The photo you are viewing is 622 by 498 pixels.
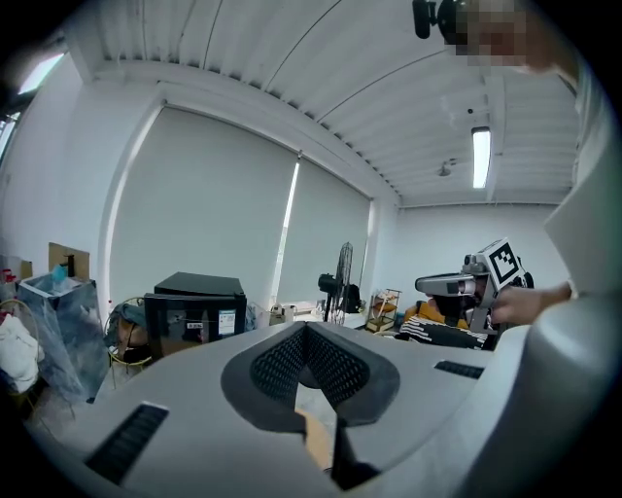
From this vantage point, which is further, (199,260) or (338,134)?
(338,134)

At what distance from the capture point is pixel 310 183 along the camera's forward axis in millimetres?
1885

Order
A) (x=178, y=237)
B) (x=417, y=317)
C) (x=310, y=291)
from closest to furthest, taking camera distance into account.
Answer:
(x=178, y=237) < (x=310, y=291) < (x=417, y=317)

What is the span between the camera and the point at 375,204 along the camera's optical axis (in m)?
2.736

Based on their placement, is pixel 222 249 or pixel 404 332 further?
pixel 404 332

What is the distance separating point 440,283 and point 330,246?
1.981 meters

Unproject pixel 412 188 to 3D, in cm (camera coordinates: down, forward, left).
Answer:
(-133.7, 260.4, -219.6)

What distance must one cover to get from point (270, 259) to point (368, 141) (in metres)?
2.087

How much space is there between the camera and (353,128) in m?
1.537

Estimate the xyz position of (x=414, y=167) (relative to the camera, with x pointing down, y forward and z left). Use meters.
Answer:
(-1.400, 1.960, -1.768)

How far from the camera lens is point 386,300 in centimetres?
249.4

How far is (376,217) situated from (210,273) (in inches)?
111.55

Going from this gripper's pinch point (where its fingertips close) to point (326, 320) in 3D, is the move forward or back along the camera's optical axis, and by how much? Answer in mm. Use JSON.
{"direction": "forward", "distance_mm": 1216}

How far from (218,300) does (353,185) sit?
8.486 ft

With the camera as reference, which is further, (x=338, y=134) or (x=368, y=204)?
(x=368, y=204)

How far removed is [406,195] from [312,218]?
8.801 ft

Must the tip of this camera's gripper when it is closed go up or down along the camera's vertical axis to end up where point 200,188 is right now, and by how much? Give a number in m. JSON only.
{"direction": "up", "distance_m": 0.649}

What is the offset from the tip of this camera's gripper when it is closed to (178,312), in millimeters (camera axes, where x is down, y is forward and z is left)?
(167, 289, 473)

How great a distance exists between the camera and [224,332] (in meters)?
0.509

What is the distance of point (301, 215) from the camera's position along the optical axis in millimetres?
1845

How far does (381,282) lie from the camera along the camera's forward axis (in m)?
2.828

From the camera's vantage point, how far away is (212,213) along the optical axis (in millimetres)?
1241

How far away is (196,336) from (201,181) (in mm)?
1348

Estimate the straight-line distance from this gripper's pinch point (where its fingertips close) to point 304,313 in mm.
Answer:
2147

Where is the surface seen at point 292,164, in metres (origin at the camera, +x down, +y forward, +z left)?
(-1.093, 1.699, 0.214)

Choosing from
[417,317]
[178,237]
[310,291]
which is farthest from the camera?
[417,317]

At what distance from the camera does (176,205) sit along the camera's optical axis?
103.2cm
